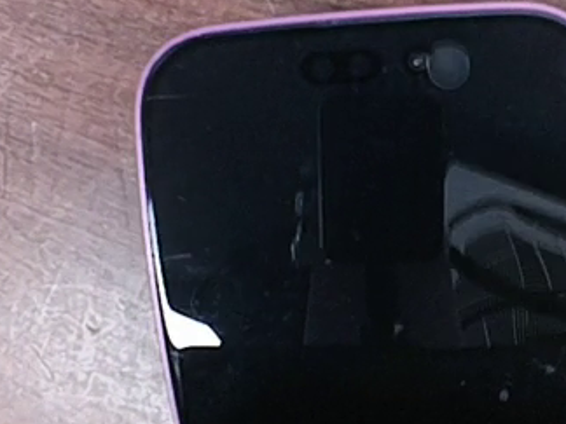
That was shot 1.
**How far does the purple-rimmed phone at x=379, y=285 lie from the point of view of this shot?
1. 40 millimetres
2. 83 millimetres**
2

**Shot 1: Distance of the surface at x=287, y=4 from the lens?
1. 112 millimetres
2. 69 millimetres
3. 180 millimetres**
1

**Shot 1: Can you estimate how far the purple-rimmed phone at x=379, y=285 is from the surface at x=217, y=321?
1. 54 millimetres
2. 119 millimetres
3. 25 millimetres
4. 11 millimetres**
3

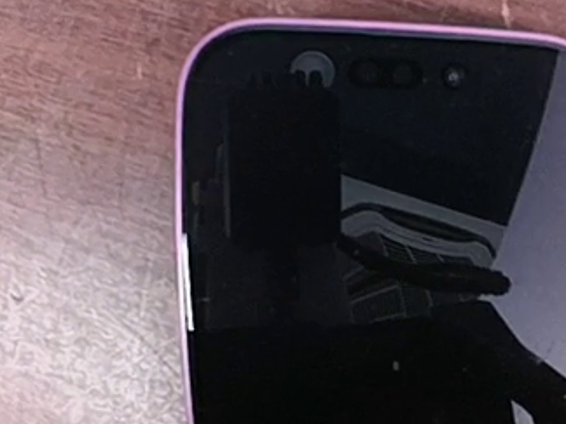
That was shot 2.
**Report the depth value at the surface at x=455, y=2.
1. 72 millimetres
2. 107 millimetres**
2

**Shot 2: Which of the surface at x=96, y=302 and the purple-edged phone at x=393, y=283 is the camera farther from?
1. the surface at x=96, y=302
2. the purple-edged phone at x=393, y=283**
1

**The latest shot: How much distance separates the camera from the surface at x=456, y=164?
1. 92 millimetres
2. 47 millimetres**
1

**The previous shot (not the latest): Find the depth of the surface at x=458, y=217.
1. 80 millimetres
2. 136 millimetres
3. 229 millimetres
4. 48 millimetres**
1

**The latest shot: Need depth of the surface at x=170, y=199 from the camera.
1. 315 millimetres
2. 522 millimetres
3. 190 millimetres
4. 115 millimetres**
4

